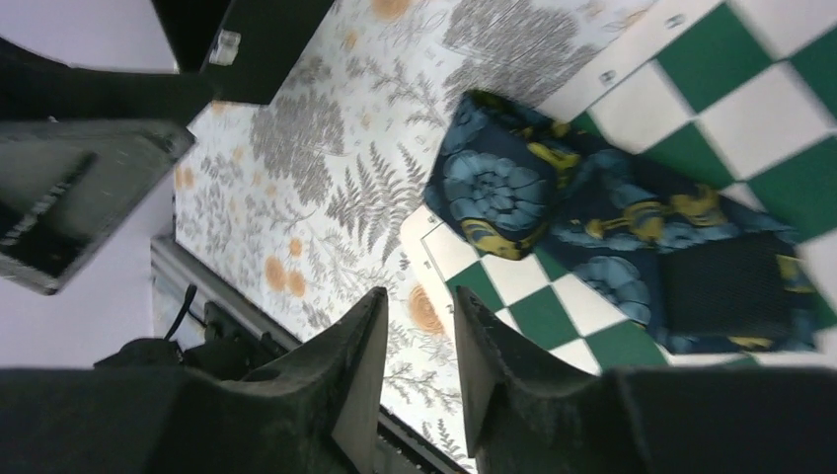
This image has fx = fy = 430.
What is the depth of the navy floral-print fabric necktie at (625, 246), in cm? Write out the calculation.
Actual size ≈ 7.5 cm
Endpoints: (602, 294), (665, 167)
Size in pixels = √((665 − 602)² + (294 − 167)²) = 142 px
Depth = focal length × actual size / size in pixels = 430 × 7.5 / 142 = 22.7 cm
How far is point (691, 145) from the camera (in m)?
0.208
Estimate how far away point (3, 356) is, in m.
0.597
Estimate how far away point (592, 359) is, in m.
0.255
